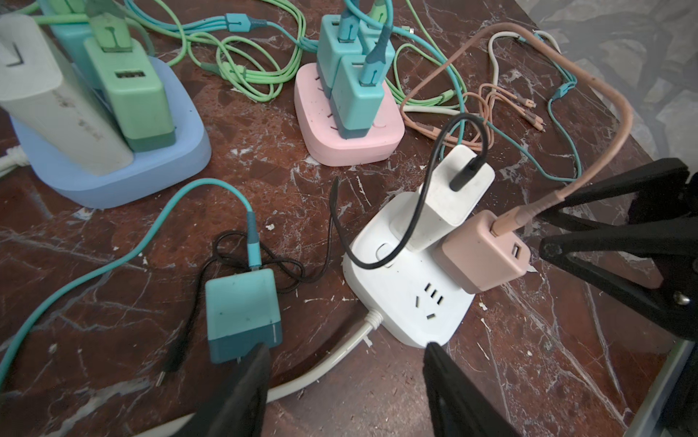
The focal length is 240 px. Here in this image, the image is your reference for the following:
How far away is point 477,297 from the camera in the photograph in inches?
9.05

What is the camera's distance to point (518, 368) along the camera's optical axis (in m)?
0.215

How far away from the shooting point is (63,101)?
11.2 centimetres

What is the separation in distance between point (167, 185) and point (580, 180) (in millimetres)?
258

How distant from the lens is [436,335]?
17.5cm

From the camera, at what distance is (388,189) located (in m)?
0.247

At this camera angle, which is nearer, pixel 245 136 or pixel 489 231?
pixel 489 231

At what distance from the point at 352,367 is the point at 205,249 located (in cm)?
13.6

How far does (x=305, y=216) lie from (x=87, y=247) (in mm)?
148

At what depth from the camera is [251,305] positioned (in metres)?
0.150

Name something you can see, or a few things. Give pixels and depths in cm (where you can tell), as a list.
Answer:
- teal plug (242,306): 14.9 cm
- white socket (412,302): 17.8 cm
- white plug (445,200): 14.6 cm
- pink plug (484,260): 15.7 cm
- salmon cable (622,113)
- black cable (434,158)

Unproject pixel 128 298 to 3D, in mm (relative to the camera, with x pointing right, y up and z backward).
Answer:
(-143, -49, -159)

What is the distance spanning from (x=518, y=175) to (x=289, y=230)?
0.956 ft

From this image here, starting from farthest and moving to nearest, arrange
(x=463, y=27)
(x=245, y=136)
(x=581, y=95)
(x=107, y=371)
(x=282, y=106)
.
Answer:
(x=581, y=95) > (x=463, y=27) > (x=282, y=106) > (x=245, y=136) > (x=107, y=371)

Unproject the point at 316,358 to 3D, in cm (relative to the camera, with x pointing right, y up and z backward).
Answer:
(-2.3, -9.5, -17.6)

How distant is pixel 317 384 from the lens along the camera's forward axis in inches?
6.72

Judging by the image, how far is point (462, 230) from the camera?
161mm

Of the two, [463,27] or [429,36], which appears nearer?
[429,36]
